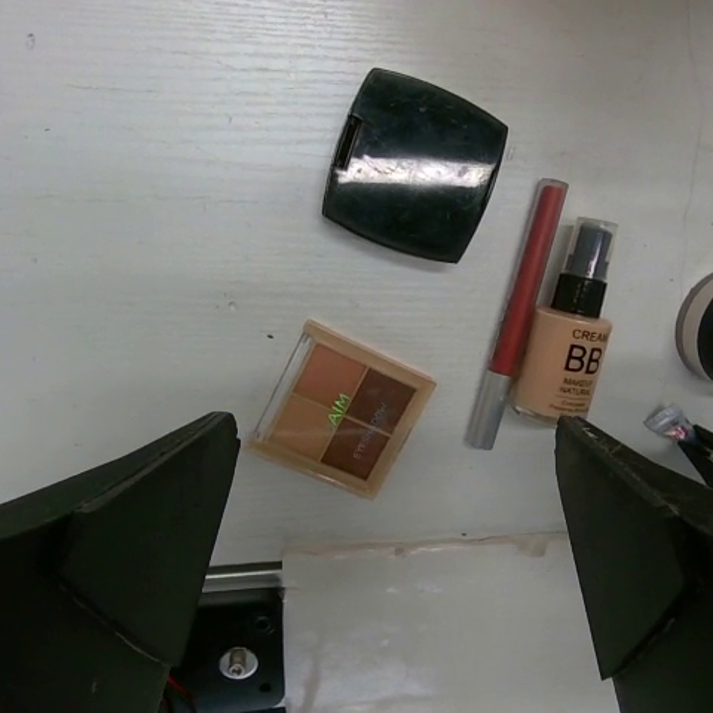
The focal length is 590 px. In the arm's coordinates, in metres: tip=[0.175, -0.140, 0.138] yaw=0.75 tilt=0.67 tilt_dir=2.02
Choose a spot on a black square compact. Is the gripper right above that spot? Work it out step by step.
Black square compact: at (415, 164)
Going straight down, the gripper lands at: (341, 332)
Offset right in the picture ≈ 0.030 m
Offset up in the picture ≈ 0.073 m
Picture right, in the arm's axes = (cos(yaw), sin(yaw)) = (cos(0.75), sin(0.75)) = (0.732, 0.682)
Picture up, in the arm's axes = (-sin(yaw), cos(yaw)) = (-0.682, 0.732)
Move = offset right × picture right + offset up × picture up = 0.030 × (0.732, 0.682) + 0.073 × (-0.682, 0.732) = (-0.028, 0.074) m
Target = tip + move = (0.175, -0.140) + (-0.028, 0.074) = (0.147, -0.066) m
Length of the move = √((-0.028)² + 0.074²) = 0.079 m
Lined up (within 0.02 m)? 0.079 ≥ 0.02, so no
